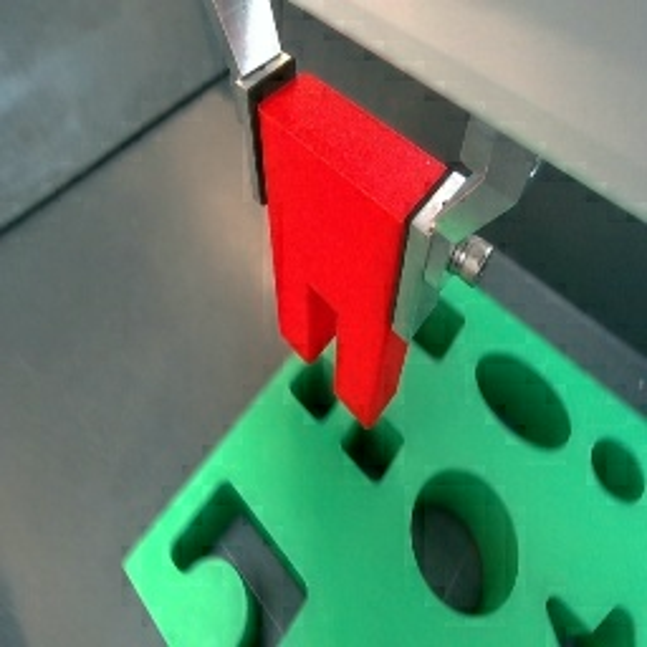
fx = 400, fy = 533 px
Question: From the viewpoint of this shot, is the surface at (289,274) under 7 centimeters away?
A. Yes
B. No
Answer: B

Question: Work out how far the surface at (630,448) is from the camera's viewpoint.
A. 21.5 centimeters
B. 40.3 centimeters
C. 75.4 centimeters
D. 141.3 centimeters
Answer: A

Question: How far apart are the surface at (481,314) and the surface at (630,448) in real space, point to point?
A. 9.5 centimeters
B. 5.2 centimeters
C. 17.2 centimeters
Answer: A

